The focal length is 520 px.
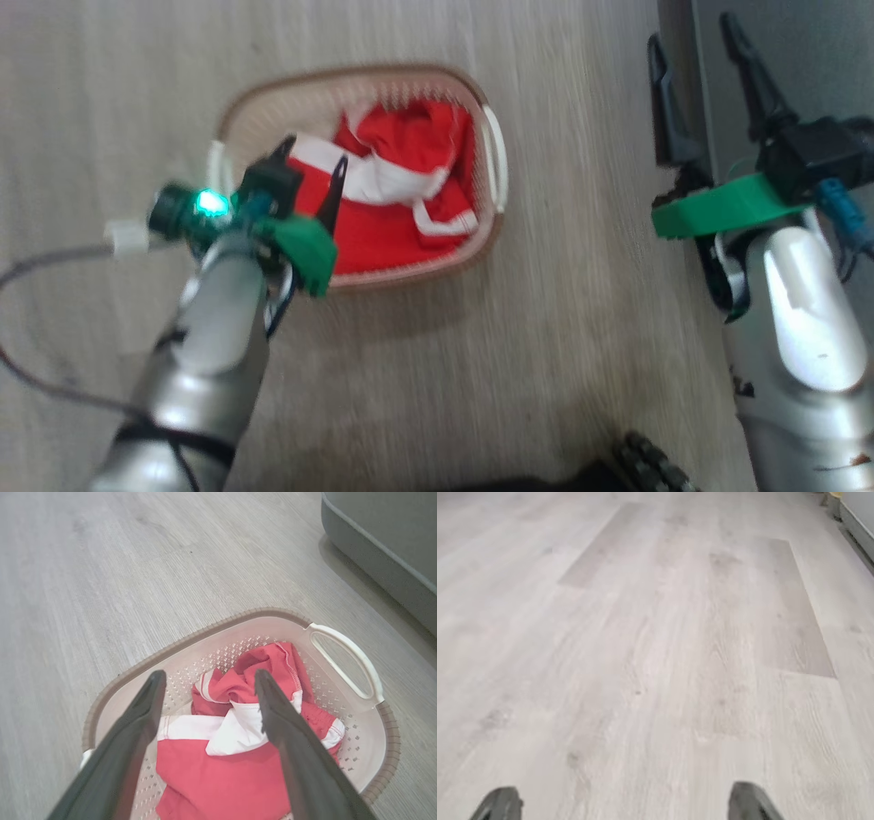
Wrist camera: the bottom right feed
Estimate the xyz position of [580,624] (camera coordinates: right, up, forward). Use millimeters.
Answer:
(-185, 74, 1304)

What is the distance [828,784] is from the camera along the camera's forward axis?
86.4 cm

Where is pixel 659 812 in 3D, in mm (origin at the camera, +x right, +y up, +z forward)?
(6, -228, 753)

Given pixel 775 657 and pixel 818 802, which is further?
pixel 775 657

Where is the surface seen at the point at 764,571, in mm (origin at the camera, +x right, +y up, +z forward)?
(367, 280, 1872)

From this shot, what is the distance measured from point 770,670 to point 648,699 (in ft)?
1.091

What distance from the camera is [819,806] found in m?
0.810

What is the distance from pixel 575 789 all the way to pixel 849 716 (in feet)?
1.941

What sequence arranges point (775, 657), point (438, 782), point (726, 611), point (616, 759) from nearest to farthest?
point (438, 782)
point (616, 759)
point (775, 657)
point (726, 611)

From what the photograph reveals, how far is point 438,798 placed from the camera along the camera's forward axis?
714 millimetres

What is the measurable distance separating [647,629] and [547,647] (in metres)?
0.277

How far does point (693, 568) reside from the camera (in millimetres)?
1822

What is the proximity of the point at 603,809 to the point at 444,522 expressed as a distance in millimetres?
1579

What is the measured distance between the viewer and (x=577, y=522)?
2159 millimetres

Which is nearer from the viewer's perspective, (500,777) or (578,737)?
(500,777)

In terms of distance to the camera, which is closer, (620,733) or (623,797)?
(623,797)

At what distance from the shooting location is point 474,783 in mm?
746

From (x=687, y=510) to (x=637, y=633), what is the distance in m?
1.473

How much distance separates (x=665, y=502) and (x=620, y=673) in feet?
5.981

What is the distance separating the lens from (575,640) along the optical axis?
4.008ft

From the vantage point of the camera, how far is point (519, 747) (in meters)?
0.839

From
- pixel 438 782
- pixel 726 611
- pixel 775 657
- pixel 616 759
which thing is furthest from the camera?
pixel 726 611

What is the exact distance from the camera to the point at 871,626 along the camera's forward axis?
1.544 metres
